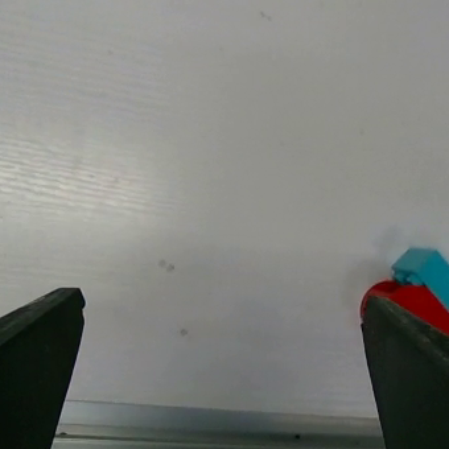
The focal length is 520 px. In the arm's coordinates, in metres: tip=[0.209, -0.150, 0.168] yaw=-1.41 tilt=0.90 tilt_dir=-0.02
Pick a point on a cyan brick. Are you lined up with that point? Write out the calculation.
Cyan brick: at (447, 295)
Going straight down, the gripper lands at: (173, 276)
Gap right in the image ≈ 0.157 m
Gap up in the image ≈ -0.010 m
Image right, in the arm's axes = (cos(yaw), sin(yaw)) = (cos(-1.41), sin(-1.41)) = (0.160, -0.987)
Image up, in the arm's axes = (-sin(yaw), cos(yaw)) = (0.987, 0.160)
Move = gap right · image right + gap up · image up = 0.157 · (0.160, -0.987) + (-0.010) · (0.987, 0.160) = (0.015, -0.157) m
Target = tip + move = (0.209, -0.150) + (0.015, -0.157) = (0.224, -0.307) m
Length of the move = √(0.015² + (-0.157)²) = 0.158 m
Lined up (within 0.02 m)? 0.158 ≥ 0.02, so no
